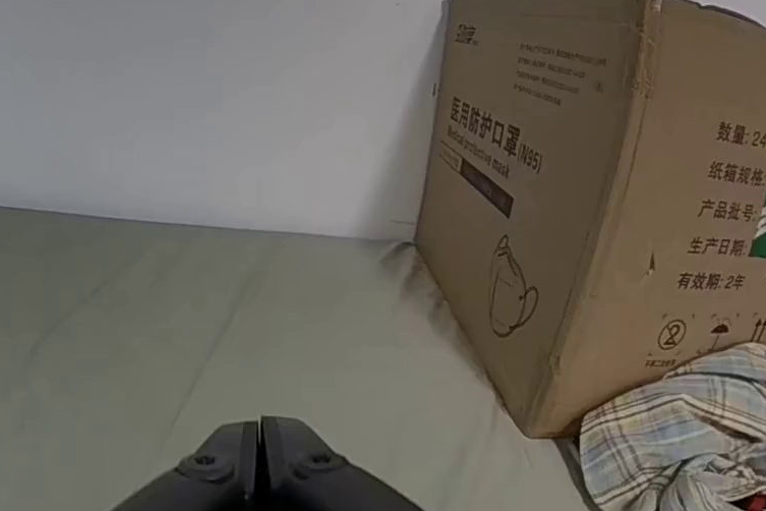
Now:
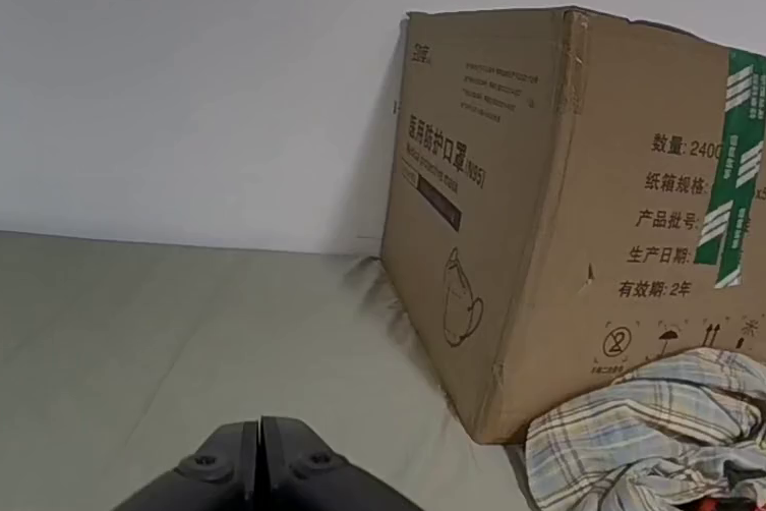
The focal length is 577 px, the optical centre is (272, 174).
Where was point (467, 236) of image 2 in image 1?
[519, 223]
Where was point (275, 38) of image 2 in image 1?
[314, 14]
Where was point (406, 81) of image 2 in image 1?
[447, 63]
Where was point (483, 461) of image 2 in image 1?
[535, 456]
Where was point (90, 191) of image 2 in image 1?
[117, 169]
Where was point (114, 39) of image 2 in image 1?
[147, 11]
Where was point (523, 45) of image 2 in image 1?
[588, 26]
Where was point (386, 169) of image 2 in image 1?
[423, 153]
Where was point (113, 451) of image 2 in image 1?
[154, 445]
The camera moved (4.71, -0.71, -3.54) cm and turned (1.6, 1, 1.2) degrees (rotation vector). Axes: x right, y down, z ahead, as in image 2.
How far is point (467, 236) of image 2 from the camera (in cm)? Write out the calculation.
Same point in image 1: (519, 223)
Lens distortion: too large to triangulate
Depth ≈ 72.5 cm
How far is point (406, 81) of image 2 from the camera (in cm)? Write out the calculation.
Same point in image 1: (447, 63)
Lens distortion: too large to triangulate
Depth ≈ 107.8 cm
